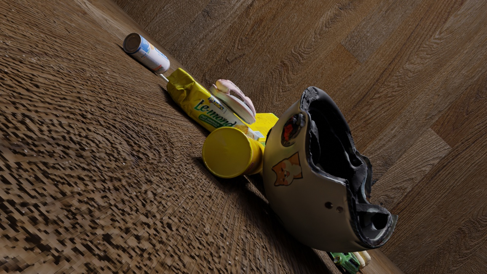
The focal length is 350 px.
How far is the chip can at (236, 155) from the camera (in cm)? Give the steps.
Edges: (201, 152), (263, 152)
Actual span across the line of sight ≈ 10.3 cm
Span in the image = 263 - 201 = 62 px
Depth = focal length * actual span / span in the image = 350 * 10.3 / 62 = 58.1 cm
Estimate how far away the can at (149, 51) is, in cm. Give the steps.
Edges: (125, 38), (168, 69)
Actual span across the line of sight ≈ 13.7 cm
Span in the image = sqrt((168 - 125)^2 + (69 - 38)^2) = 53 px
Depth = focal length * actual span / span in the image = 350 * 13.7 / 53 = 90.5 cm
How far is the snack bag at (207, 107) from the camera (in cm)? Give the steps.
Edges: (174, 70), (256, 139)
Actual span across the line of sight ≈ 25.2 cm
Span in the image = sqrt((256 - 174)^2 + (139 - 70)^2) = 107 px
Depth = focal length * actual span / span in the image = 350 * 25.2 / 107 = 82.4 cm
